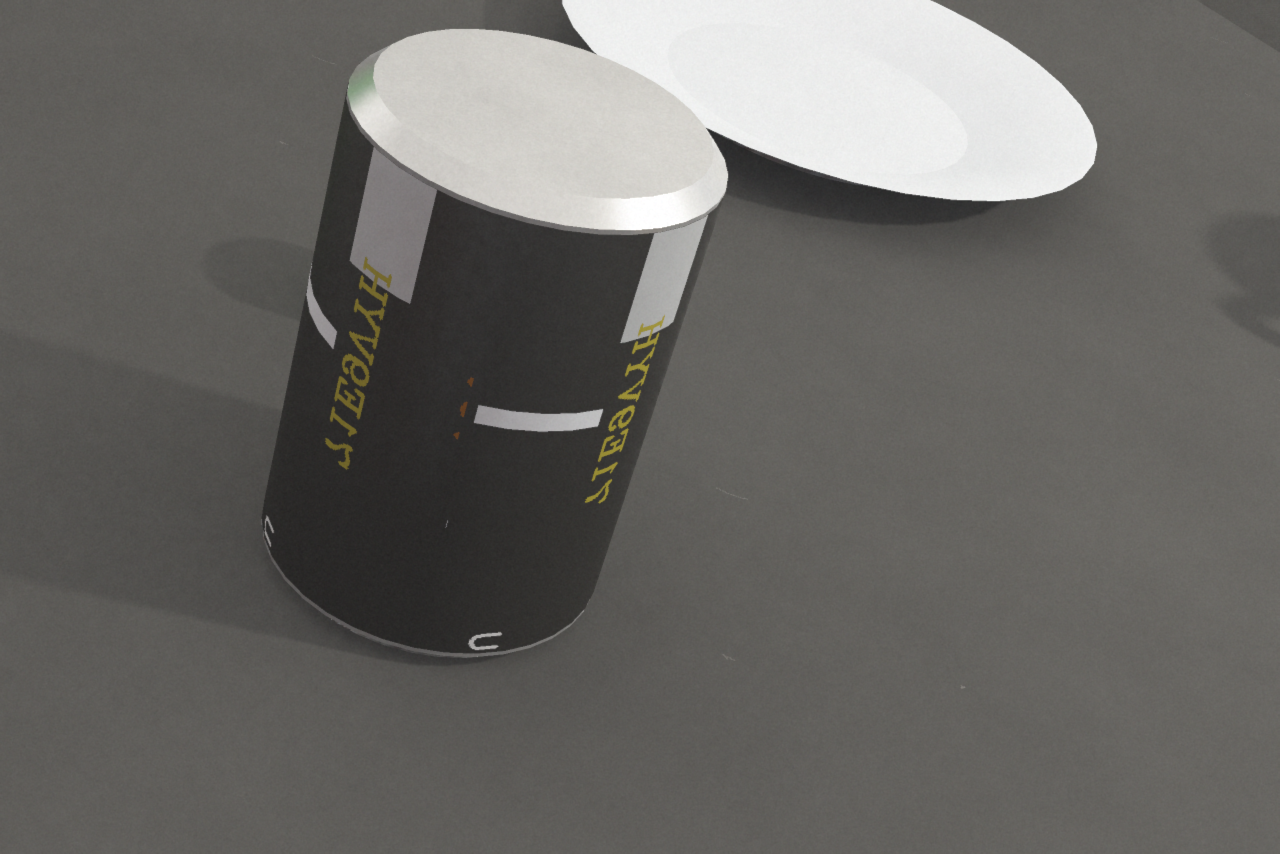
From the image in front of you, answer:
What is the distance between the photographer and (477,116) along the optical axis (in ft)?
1.158

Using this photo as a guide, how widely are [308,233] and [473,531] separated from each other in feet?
0.574

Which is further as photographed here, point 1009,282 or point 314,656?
point 1009,282

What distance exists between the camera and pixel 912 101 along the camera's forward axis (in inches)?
27.79

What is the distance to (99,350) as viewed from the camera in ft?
1.483

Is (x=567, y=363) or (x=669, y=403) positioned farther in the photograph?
(x=669, y=403)

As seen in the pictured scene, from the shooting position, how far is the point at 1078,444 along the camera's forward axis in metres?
0.540

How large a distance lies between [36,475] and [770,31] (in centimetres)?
39.6

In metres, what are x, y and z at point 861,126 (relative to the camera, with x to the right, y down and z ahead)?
(0.078, -0.105, 0.674)

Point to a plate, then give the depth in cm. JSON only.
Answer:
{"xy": [857, 90], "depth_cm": 70.0}

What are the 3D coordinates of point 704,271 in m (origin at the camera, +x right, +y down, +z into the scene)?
(0.019, -0.046, 0.564)

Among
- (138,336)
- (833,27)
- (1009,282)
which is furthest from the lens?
(833,27)

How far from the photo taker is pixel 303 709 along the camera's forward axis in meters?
0.374

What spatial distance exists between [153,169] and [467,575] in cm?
20.4

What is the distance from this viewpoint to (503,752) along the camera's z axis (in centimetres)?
37.9

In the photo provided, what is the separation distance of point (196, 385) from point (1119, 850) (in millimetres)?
232

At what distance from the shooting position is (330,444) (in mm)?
374

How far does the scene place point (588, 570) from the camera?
1.315 ft
